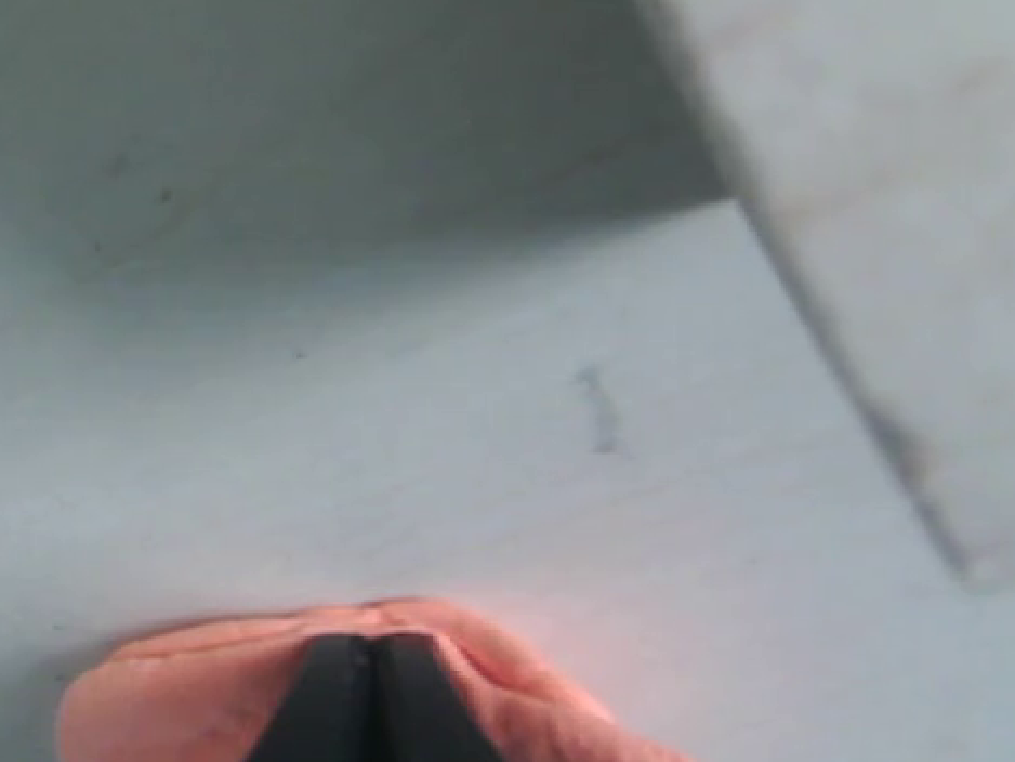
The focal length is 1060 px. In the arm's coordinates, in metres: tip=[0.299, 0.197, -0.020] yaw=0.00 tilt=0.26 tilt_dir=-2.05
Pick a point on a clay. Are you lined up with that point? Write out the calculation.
Clay: at (159, 730)
Spot straight below the gripper: (374, 719)
Error right in the picture ≈ -0.022 m
Error up in the picture ≈ 0.005 m
Picture right, in the arm's axes = (cos(yaw), sin(yaw)) = (cos(0.00), sin(0.00)) = (1.000, 0.000)
Picture up, in the arm's axes = (-sin(yaw), cos(yaw)) = (0.000, 1.000)
Move = error right × picture right + error up × picture up = -0.022 × (1.000, 0.000) + 0.005 × (0.000, 1.000) = (-0.022, 0.005) m
Goal = tip + move = (0.299, 0.197) + (-0.022, 0.005) = (0.277, 0.202) m
Distance to move = √((-0.022)² + 0.005²) = 0.023 m
Lined up (within 0.02 m)? 0.023 ≥ 0.02, so no
